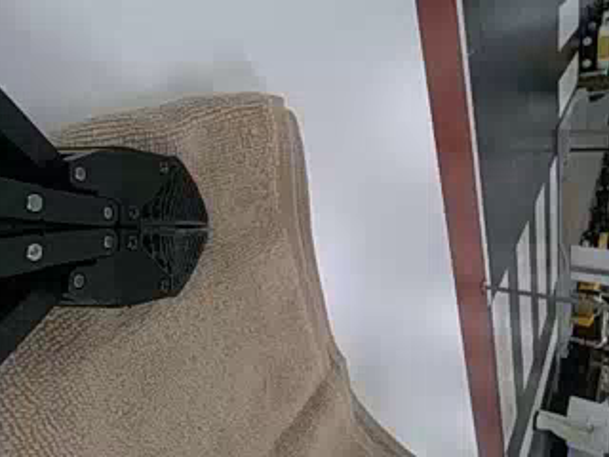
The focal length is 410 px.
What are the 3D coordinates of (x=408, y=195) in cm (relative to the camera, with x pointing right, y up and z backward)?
(10.3, 3.3, -39.9)

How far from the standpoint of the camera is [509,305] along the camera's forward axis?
4123 mm

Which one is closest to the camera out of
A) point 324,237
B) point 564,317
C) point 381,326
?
point 324,237

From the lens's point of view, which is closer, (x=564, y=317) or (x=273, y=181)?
(x=273, y=181)

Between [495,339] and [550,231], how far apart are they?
8.863ft

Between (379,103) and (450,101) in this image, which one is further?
(450,101)

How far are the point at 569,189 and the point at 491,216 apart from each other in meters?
4.354

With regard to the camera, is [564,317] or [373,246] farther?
[564,317]

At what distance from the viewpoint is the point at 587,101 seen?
7118 millimetres

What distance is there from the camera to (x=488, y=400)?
3850 millimetres

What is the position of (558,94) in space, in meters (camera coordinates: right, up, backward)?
(3.589, 1.900, -5.468)

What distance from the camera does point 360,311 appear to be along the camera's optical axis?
360 millimetres

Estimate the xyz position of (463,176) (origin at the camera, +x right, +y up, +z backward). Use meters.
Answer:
(1.152, 0.379, -2.886)

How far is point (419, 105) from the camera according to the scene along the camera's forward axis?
0.396 meters

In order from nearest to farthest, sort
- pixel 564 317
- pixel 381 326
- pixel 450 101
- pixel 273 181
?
pixel 273 181 → pixel 381 326 → pixel 450 101 → pixel 564 317

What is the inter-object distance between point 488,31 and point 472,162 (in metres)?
1.032

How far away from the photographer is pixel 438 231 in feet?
1.502

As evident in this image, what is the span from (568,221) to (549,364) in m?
2.470

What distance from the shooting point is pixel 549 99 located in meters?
5.037

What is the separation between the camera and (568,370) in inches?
298.73

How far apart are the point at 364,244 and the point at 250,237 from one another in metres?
0.157

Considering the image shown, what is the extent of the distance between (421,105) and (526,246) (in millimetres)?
4792

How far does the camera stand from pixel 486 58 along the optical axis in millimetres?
3054
